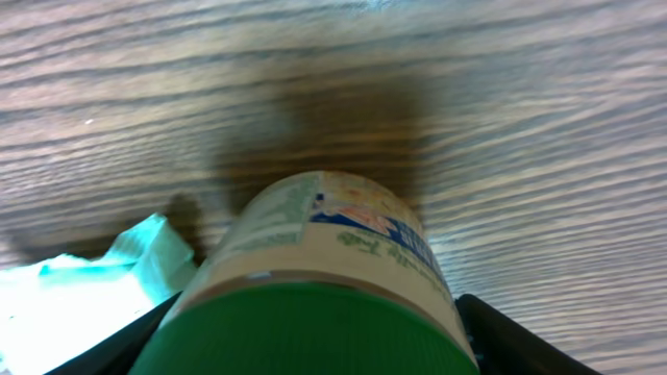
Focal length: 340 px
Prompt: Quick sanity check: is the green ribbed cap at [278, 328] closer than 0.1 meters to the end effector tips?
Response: Yep

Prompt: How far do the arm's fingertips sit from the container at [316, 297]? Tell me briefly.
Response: The container at [316, 297] lies roughly 42 millimeters from the fingertips.

